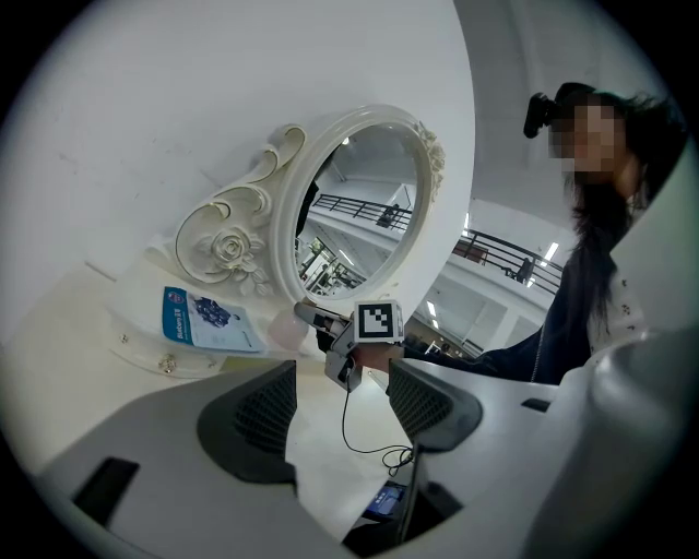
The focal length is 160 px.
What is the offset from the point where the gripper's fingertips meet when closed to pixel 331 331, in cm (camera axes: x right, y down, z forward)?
(-3.6, 3.5, 15.5)

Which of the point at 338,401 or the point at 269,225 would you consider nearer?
the point at 269,225

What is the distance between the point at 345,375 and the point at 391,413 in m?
0.458

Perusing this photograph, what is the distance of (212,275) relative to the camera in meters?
0.235

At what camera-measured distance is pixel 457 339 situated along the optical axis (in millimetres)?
4361

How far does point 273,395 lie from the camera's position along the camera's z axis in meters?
0.065

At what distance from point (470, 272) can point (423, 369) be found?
129.29 inches

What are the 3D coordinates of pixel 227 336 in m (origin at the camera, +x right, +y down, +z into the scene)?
(-0.167, 0.082, 0.191)

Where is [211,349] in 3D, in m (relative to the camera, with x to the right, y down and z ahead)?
(-0.163, 0.086, 0.153)

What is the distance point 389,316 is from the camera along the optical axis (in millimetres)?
238

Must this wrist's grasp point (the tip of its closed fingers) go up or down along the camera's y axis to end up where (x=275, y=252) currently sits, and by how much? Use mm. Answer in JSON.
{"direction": "up", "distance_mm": 101}

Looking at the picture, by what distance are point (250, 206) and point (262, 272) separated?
12.7cm

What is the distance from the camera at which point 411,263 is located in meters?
0.675

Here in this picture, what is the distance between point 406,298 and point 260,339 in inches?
29.82

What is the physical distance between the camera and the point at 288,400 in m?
0.078

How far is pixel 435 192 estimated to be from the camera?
54.4 cm

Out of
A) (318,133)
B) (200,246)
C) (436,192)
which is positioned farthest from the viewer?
(436,192)

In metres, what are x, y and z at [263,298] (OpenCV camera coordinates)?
(-0.179, 0.044, 0.326)

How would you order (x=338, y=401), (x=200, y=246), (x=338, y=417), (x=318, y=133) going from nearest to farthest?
(x=200, y=246)
(x=318, y=133)
(x=338, y=417)
(x=338, y=401)

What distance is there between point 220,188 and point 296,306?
239 millimetres

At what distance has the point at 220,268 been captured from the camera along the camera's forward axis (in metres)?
0.238

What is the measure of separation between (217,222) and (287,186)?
0.423 ft

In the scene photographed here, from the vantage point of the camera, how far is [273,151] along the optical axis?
209 millimetres

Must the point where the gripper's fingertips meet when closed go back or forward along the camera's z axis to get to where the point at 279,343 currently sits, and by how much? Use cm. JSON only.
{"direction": "forward", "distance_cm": 17.8}

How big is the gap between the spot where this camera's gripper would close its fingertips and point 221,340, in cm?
18.8

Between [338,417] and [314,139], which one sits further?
[338,417]

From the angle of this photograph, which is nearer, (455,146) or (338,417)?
(338,417)
